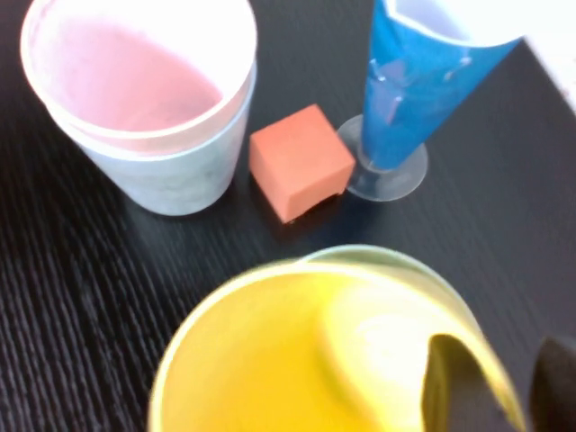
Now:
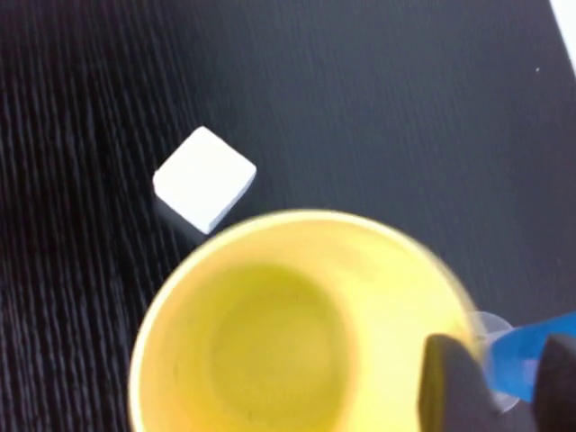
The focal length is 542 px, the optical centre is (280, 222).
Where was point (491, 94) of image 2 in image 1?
out of view
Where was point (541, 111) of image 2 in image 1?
out of view
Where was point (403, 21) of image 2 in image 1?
out of view
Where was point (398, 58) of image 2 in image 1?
out of view
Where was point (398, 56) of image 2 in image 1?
out of view
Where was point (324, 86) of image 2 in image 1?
out of view
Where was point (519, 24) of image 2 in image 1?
out of view
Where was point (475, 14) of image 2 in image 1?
out of view
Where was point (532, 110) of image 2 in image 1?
out of view
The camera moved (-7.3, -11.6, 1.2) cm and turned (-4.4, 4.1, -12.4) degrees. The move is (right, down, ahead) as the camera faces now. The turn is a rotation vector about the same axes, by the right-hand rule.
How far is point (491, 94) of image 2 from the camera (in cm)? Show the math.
Same point in image 1: out of view, so can't triangulate
Estimated depth ≈ 36.1 cm
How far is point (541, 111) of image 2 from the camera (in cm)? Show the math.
Same point in image 1: out of view, so can't triangulate
Estimated depth ≈ 36.7 cm
